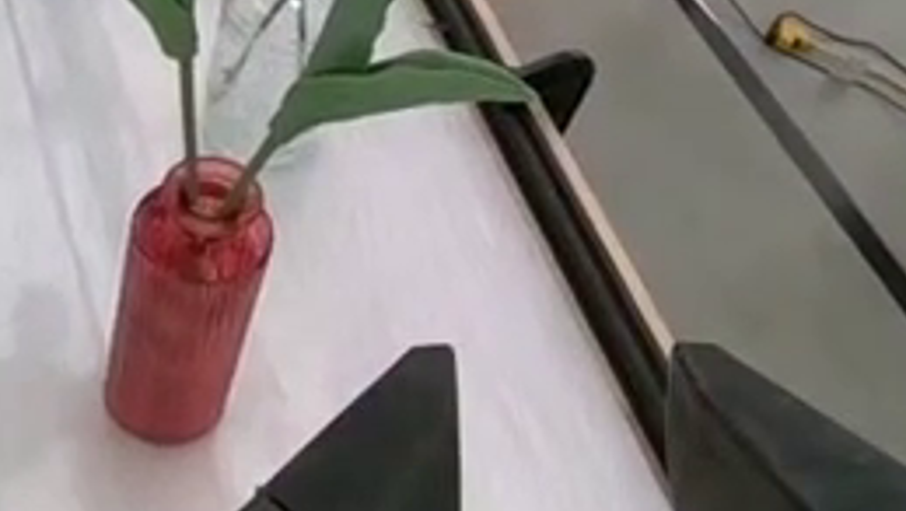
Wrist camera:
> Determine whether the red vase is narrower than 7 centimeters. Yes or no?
yes
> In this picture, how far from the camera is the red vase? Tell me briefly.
I'd say 40.0 centimeters.
